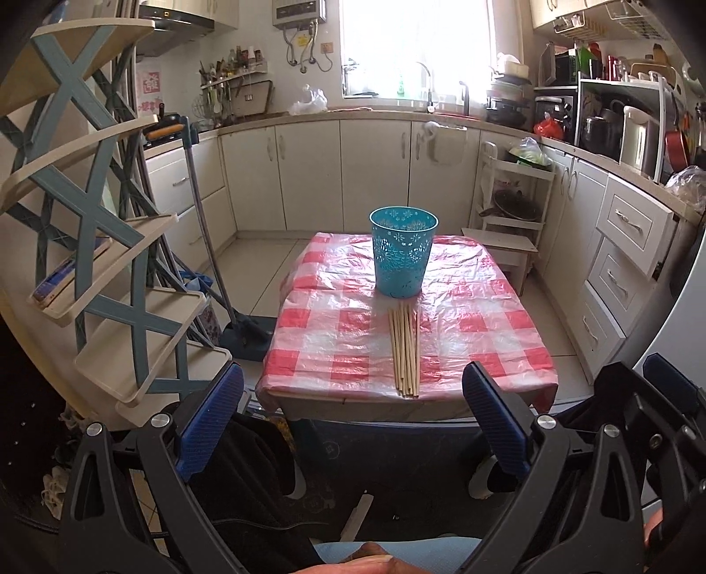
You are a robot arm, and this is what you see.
The spot at pixel column 243, row 90 is how far from the camera (cm)?
Answer: About 147 cm.
what depth is the spot at pixel column 370, row 53 at
In cm, please.
Answer: About 137 cm.
Who is nearer to the camera, the spot at pixel column 376, row 348 or the spot at pixel column 363, row 138?
Answer: The spot at pixel column 376, row 348.
